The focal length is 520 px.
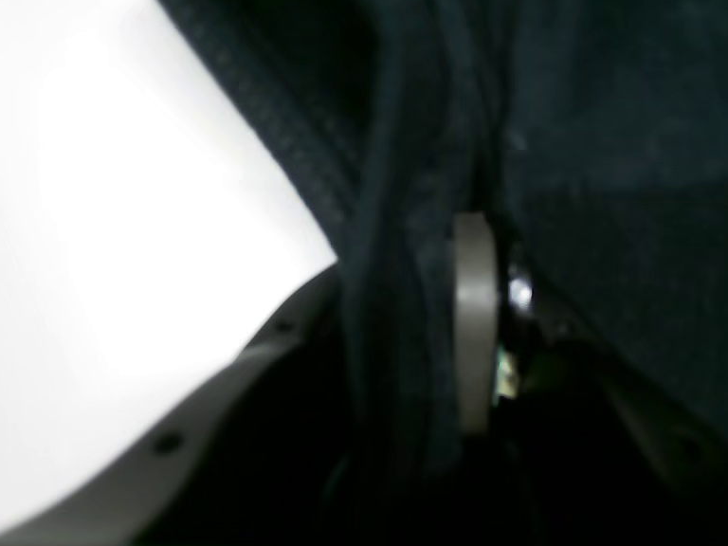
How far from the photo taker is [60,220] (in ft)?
0.491

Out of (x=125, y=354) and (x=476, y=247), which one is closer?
(x=476, y=247)

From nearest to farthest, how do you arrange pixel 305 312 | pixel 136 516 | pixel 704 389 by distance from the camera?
1. pixel 136 516
2. pixel 305 312
3. pixel 704 389

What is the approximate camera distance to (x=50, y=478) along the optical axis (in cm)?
17.1

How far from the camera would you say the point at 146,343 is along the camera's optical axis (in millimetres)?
156

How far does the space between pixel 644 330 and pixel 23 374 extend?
0.567ft

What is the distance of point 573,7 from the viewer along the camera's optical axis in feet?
0.376

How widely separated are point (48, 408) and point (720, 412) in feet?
0.620

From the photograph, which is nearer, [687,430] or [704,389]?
[687,430]

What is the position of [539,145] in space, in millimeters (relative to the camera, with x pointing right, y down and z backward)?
(43, -31, -120)

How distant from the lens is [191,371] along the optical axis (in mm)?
155

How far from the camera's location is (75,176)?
0.474ft

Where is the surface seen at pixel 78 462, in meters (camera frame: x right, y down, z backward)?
(-0.085, 0.057, -0.169)

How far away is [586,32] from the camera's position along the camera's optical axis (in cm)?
11.6

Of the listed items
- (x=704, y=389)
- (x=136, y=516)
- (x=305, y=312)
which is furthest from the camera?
(x=704, y=389)

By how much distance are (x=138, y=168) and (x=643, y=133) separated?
129mm

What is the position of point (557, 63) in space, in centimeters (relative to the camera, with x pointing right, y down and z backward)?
(4.6, -5.0, -11.6)

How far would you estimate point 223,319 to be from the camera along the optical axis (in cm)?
14.9

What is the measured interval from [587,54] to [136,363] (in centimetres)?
14.7

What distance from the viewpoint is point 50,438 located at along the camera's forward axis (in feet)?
0.549

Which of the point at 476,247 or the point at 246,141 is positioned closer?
the point at 476,247

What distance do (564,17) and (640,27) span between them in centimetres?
2.0

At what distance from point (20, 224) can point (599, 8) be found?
16.1 cm
